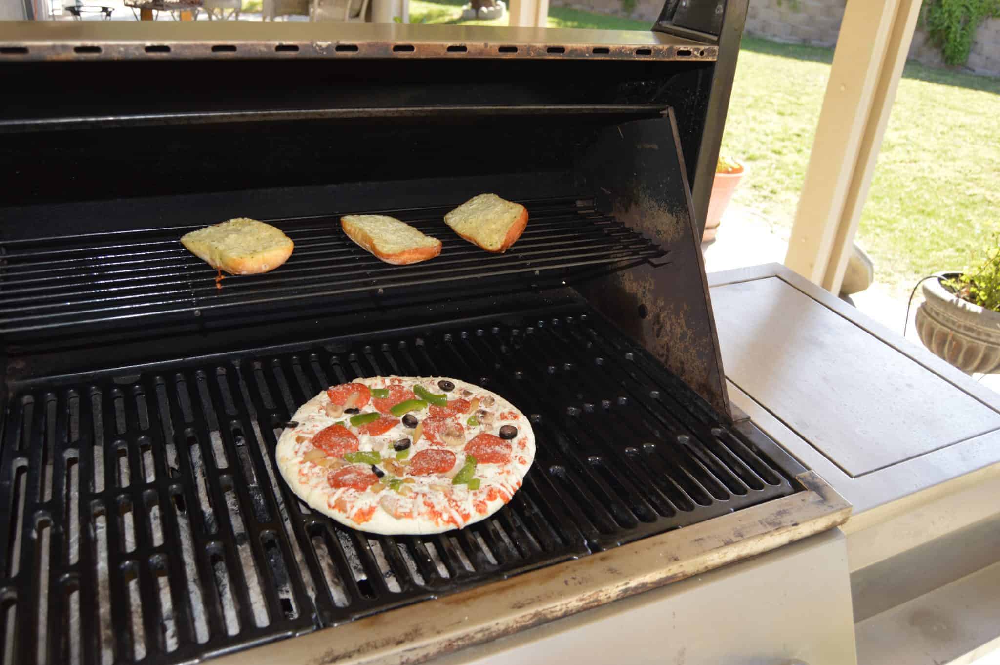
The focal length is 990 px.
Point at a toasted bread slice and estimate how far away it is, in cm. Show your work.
Pixel: (240, 246)
Opposite edges: (181, 242), (292, 249)
Apparent size = sqrt((292 - 181)**2 + (249 - 242)**2) = 111 px
Physical size ~ 14.5 cm
Distance from the camera = focal length * physical size / apparent size = 990 * 14.5 / 111 = 129.3 cm
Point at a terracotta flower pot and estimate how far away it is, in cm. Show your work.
Pixel: (719, 201)
Opposite edges: (704, 241), (741, 165)
Apparent size = sqrt((741 - 704)**2 + (241 - 165)**2) = 85 px
Physical size ~ 28.6 cm
Distance from the camera = focal length * physical size / apparent size = 990 * 28.6 / 85 = 333.1 cm
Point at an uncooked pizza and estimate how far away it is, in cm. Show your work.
Pixel: (407, 454)
Opposite edges: (277, 456), (533, 452)
Apparent size = sqrt((533 - 277)**2 + (456 - 452)**2) = 256 px
Physical size ~ 31.0 cm
Distance from the camera = focal length * physical size / apparent size = 990 * 31.0 / 256 = 119.9 cm
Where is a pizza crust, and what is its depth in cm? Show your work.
Pixel: (425, 516)
Opposite edges: (279, 468), (529, 466)
Apparent size = sqrt((529 - 279)**2 + (468 - 466)**2) = 250 px
Physical size ~ 28.7 cm
Distance from the camera = focal length * physical size / apparent size = 990 * 28.7 / 250 = 113.7 cm
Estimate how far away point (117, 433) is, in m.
1.20
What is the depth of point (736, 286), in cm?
176.0
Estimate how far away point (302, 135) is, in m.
1.31
